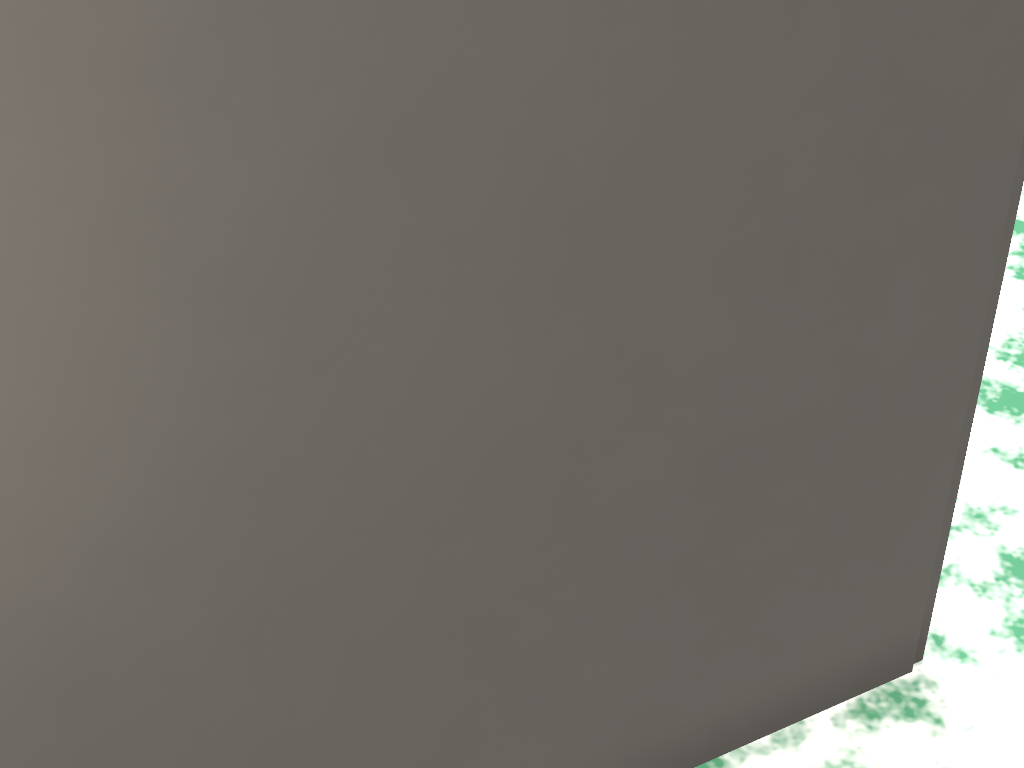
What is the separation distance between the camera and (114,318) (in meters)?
0.649

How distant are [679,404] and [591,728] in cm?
16.5

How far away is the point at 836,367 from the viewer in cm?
84.3

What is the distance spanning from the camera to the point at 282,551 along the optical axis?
0.743 meters

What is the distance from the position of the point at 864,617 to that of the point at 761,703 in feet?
0.193

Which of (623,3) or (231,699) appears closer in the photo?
(623,3)

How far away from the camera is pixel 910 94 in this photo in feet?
2.537

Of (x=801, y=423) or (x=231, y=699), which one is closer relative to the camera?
(x=231, y=699)

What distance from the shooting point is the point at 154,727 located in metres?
0.762

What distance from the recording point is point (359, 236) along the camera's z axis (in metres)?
0.680

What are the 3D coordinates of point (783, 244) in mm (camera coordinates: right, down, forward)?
(98, -50, 785)

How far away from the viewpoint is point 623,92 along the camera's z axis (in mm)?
702

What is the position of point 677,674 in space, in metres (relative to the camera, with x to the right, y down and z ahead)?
(0.069, 0.121, 0.908)

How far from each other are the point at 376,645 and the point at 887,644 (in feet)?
0.933

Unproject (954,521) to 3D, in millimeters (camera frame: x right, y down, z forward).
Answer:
(220, 68, 1084)

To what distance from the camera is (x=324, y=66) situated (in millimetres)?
635

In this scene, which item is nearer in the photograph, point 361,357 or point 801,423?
point 361,357

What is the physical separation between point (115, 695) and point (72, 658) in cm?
2.8

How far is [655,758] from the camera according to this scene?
3.070 feet

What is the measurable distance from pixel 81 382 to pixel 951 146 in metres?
0.336

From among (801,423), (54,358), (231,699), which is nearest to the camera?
(54,358)

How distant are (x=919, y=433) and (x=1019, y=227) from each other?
423 millimetres

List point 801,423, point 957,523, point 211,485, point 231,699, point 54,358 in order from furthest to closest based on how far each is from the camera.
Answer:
point 957,523
point 801,423
point 231,699
point 211,485
point 54,358
